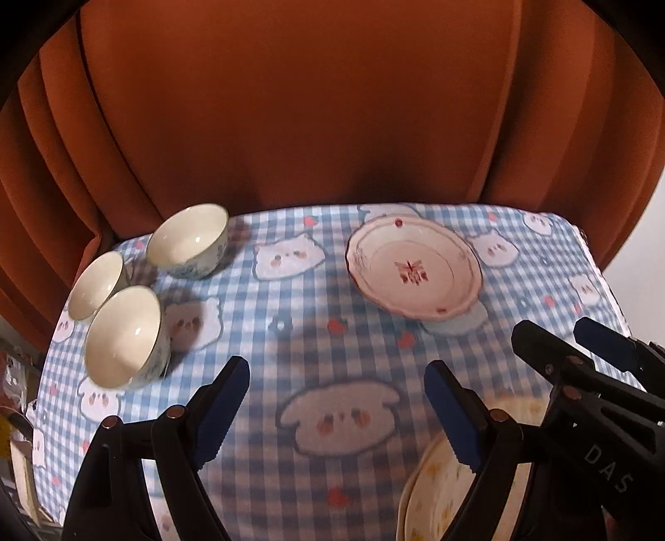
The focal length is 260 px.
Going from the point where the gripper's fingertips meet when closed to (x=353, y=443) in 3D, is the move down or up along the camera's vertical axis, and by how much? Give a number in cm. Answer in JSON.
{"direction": "down", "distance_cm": 10.8}

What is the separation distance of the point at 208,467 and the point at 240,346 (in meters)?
0.143

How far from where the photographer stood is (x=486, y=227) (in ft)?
1.305

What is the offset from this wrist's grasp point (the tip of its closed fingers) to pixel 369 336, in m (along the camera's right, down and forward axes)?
(0.038, 0.015, 0.149)

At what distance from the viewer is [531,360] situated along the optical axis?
0.296ft

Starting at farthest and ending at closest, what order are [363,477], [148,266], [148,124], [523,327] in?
[148,266] → [148,124] → [363,477] → [523,327]

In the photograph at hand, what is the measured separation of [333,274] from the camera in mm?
333

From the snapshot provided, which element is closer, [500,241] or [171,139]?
[171,139]

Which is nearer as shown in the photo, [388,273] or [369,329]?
[369,329]

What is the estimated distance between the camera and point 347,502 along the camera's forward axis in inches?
6.85

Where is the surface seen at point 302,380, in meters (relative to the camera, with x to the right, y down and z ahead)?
(-0.033, 0.091, 0.249)

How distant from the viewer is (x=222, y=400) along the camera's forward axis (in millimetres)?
85

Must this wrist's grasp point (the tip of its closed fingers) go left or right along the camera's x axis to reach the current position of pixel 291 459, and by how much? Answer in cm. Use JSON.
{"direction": "left", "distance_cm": 4.0}

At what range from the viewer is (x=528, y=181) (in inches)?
14.77

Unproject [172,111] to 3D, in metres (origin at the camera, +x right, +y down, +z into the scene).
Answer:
(-0.225, -0.248, 0.234)

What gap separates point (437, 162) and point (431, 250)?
152mm

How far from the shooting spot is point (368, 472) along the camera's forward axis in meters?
0.192

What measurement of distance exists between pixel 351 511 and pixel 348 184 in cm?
43.5

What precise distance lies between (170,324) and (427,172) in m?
0.450

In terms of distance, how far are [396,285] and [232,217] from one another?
29.8cm

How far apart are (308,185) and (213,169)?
15.7cm

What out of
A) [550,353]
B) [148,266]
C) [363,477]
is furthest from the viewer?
[148,266]

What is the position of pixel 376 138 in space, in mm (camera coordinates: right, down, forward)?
(61, -223, 323)

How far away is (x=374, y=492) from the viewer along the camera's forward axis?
179 millimetres

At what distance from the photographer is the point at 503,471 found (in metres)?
0.045

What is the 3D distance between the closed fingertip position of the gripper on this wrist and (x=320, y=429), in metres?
0.132
